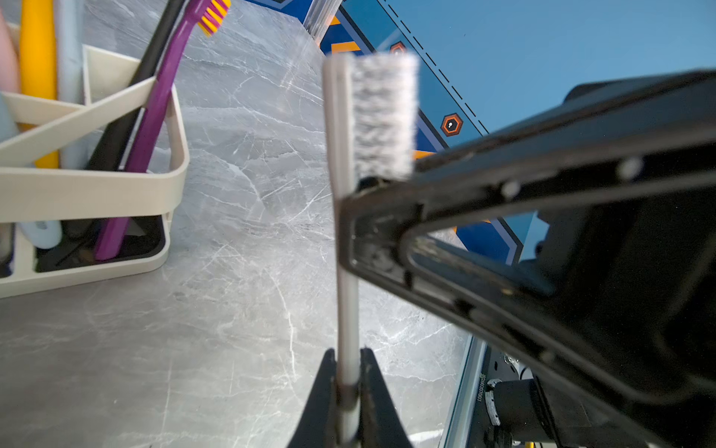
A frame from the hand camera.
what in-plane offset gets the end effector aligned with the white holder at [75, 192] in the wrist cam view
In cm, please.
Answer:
11.9 centimetres to the left and 4.9 centimetres up.
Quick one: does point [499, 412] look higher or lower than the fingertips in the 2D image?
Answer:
Lower.
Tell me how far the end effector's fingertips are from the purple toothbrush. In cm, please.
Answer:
Approximately 17.7 centimetres.
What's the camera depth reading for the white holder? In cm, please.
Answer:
Approximately 10.8 centimetres.
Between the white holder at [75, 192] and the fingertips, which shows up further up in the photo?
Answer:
The white holder at [75, 192].
